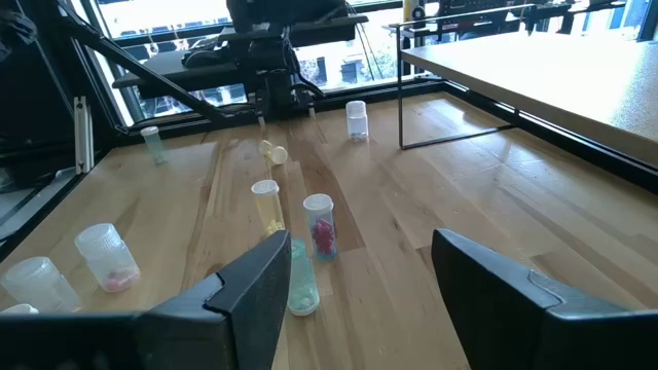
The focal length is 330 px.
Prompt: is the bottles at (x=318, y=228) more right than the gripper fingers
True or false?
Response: false

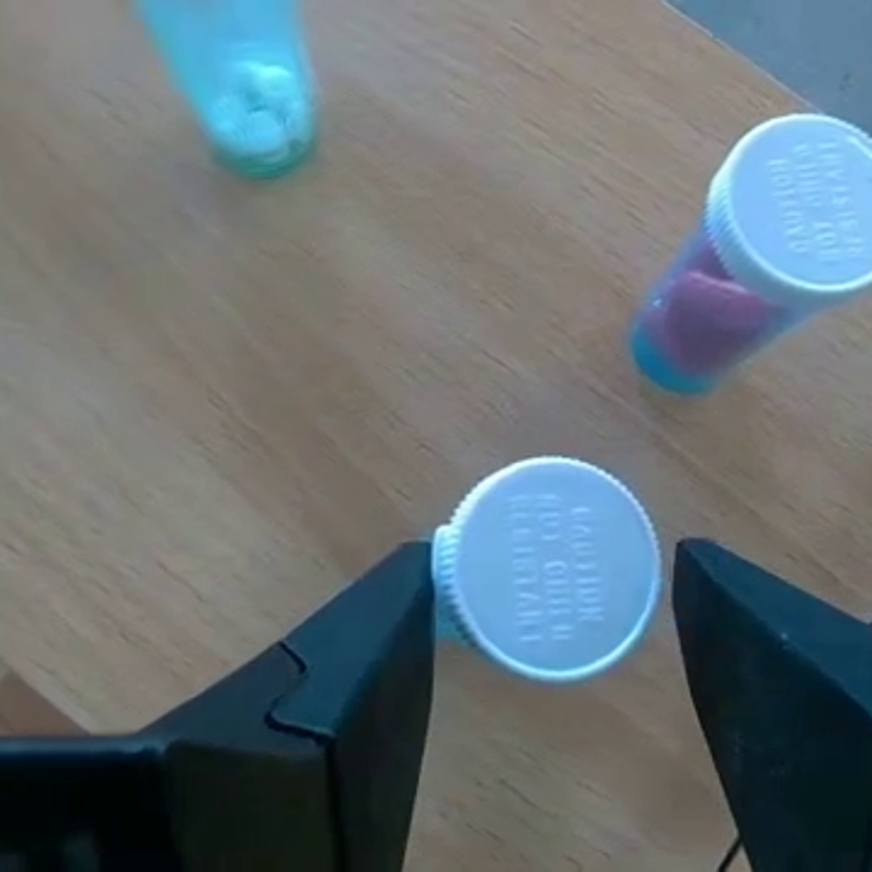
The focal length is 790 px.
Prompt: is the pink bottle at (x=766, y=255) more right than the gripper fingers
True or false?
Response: true

